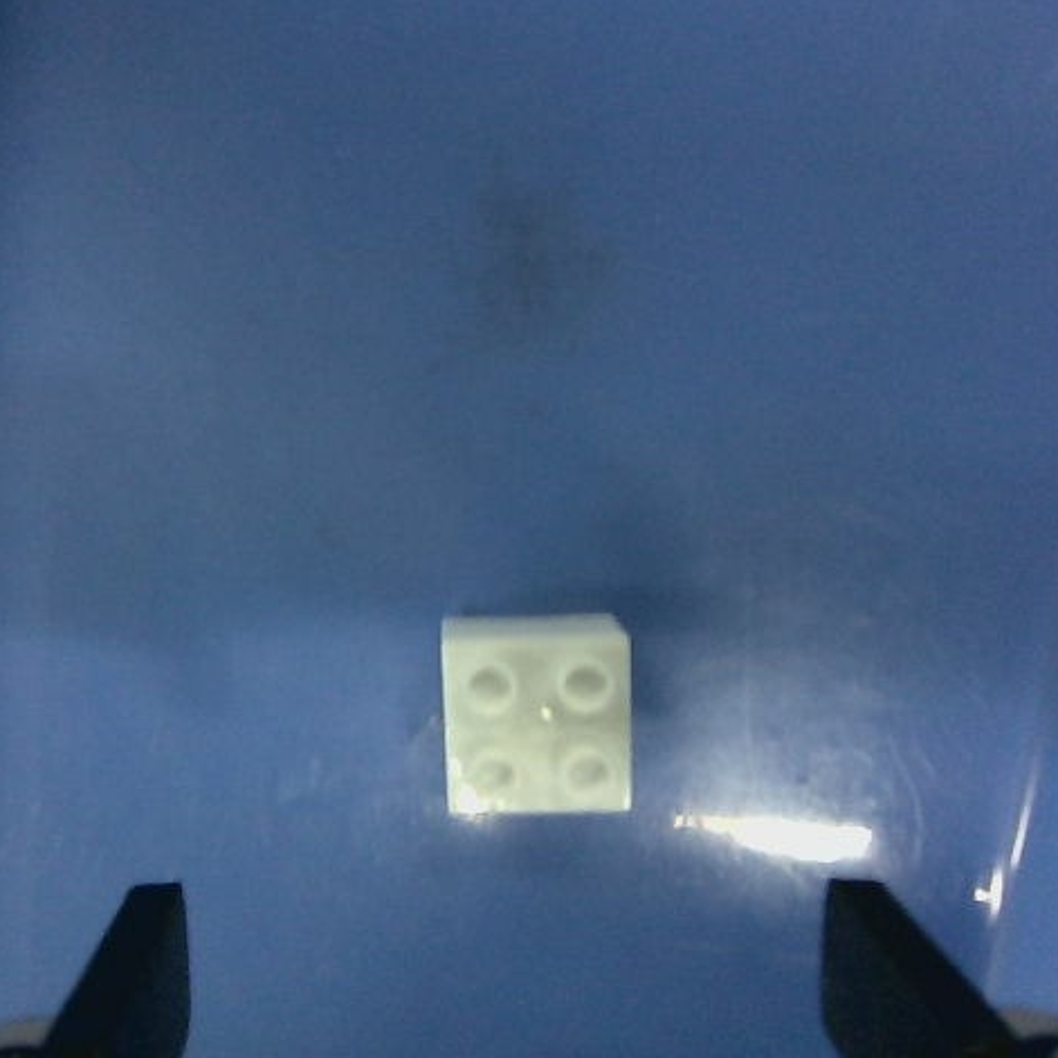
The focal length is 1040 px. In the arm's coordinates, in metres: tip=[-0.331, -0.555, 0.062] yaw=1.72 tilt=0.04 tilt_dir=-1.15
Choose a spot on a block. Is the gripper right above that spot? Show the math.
Block: pixel (535, 686)
Where the gripper would land: (500, 792)
Gap right in the image ≈ 0.007 m
Gap up in the image ≈ 0.020 m
Image right, in the arm's axes = (cos(yaw), sin(yaw)) = (cos(1.72), sin(1.72)) = (-0.149, 0.989)
Image up, in the arm's axes = (-sin(yaw), cos(yaw)) = (-0.989, -0.149)
Move = gap right * image right + gap up * image up = 0.007 * (-0.149, 0.989) + 0.020 * (-0.989, -0.149) = (-0.021, 0.004) m
Target = tip + move = (-0.331, -0.555) + (-0.021, 0.004) = (-0.352, -0.551) m
Distance to move = sqrt((-0.021)^2 + 0.004^2) = 0.021 m
Lined up (within 0.02 m)? 0.021 >= 0.02, so no
